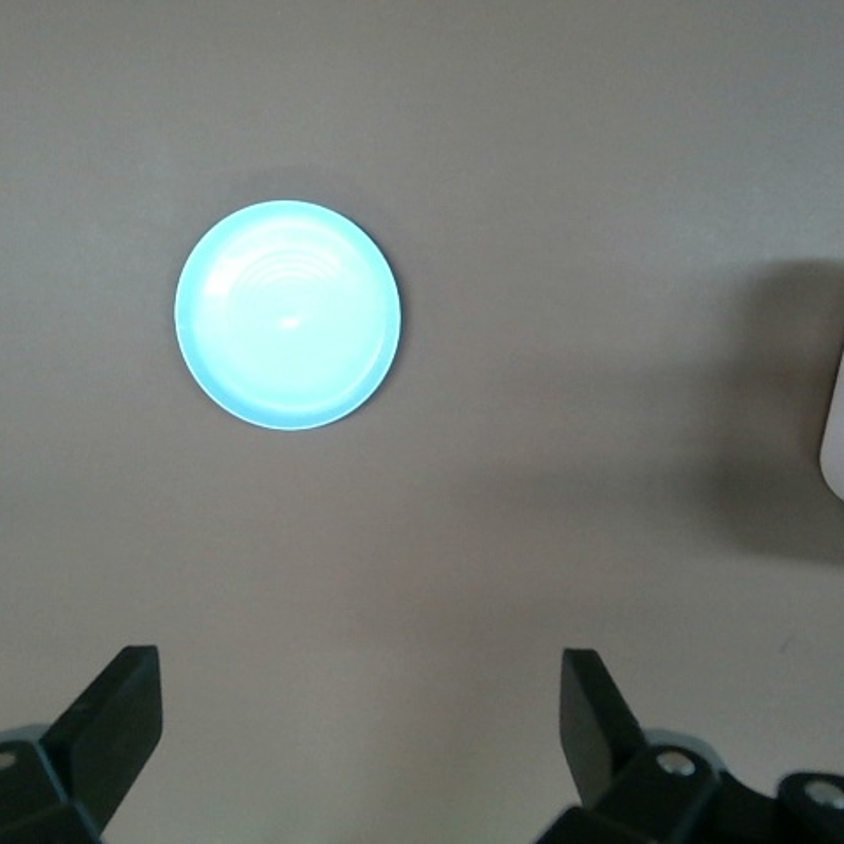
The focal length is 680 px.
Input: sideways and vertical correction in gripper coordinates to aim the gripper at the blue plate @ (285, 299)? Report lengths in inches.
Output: 3.4 in to the left, 5.3 in up
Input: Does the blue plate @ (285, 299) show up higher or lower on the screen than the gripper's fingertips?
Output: higher
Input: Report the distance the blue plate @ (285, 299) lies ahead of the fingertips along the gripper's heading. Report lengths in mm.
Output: about 413 mm
